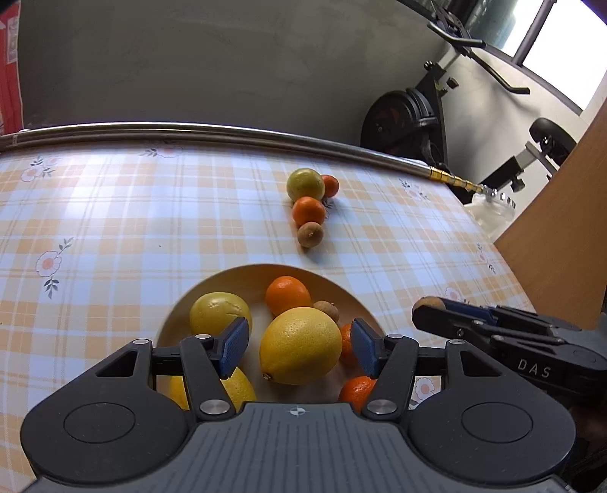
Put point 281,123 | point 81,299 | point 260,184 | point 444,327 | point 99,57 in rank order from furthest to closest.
1. point 281,123
2. point 99,57
3. point 260,184
4. point 81,299
5. point 444,327

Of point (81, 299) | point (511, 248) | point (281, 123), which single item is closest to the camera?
point (81, 299)

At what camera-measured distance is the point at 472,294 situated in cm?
36.6

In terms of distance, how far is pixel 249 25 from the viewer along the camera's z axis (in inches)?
36.95

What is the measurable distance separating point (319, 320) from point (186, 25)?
1.337 meters

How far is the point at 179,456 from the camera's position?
0.137 ft

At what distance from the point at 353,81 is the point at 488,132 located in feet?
2.432

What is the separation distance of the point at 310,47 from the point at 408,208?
1.128 m

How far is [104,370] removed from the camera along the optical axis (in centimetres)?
6.7

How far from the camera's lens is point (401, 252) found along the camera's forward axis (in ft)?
1.212

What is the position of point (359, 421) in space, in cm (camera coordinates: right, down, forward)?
(1.4, 3.7, 5.5)

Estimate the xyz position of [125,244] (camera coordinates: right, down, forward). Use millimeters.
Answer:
(-169, -12, 242)

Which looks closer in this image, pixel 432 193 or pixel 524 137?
pixel 432 193

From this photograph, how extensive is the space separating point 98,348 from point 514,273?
2.294 ft

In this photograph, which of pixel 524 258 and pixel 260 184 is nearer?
pixel 260 184

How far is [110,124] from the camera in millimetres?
318

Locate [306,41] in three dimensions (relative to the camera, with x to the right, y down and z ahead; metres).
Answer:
(0.038, -1.018, 1.062)

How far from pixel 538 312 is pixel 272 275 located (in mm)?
559

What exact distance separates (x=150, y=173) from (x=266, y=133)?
0.629ft

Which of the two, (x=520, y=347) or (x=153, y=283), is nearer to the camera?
(x=520, y=347)

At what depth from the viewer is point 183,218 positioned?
286mm

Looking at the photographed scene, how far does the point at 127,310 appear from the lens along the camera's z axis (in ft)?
0.671

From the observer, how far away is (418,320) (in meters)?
0.184
